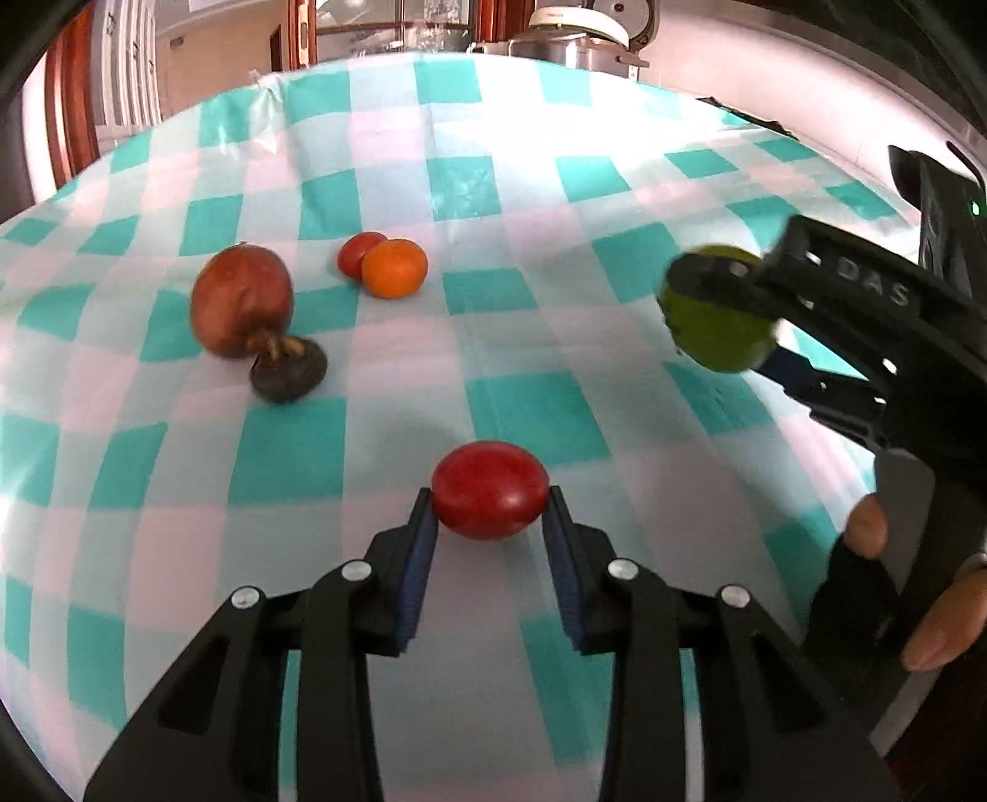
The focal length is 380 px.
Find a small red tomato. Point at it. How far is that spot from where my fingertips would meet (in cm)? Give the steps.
Where the fingertips would meet: at (492, 506), depth ≈ 13.1 cm
Small red tomato: at (488, 485), depth ≈ 10.6 cm
Forward = object depth - fingertip depth = 10.6 - 13.1 = -2.5 cm
Right of the fingertips ≈ -0.1 cm
Down from the fingertips ≈ -1.3 cm
Total distance = sqrt(forward^2 + right^2 + down^2) = sqrt((-2.5)^2 + (-0.1)^2 + (-1.3)^2) = 2.8 cm
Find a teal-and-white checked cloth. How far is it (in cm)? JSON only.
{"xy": [549, 190], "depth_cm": 28.6}
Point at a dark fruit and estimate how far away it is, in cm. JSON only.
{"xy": [241, 293], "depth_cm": 15.8}
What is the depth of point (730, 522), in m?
0.136
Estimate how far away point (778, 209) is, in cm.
20.2
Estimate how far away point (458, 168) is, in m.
0.267
